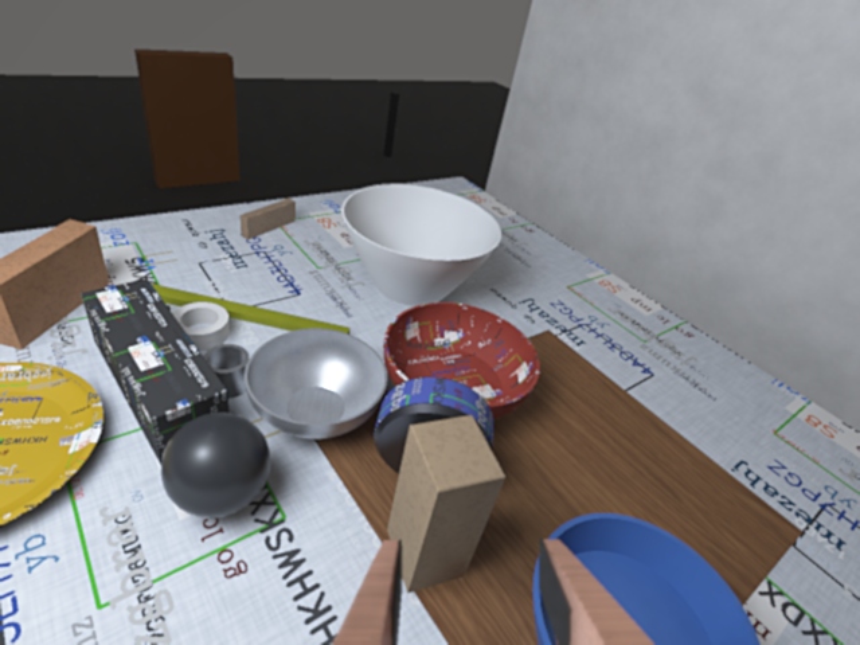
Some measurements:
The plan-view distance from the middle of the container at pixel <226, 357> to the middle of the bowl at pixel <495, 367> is 19.7 cm.
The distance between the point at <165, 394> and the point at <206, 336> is 11.3 cm.
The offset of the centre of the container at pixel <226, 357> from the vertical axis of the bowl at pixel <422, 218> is 24.7 cm.
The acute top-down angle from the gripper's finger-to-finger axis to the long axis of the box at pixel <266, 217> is 57 degrees.
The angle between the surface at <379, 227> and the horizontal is 62 degrees.
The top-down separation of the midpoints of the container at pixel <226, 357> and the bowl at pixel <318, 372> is 7.9 cm.
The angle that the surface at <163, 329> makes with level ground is 0 degrees.
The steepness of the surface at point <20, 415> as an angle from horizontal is 0 degrees.
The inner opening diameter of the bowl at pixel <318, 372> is 10.6 cm.
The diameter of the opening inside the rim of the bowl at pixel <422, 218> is 16.9 cm.
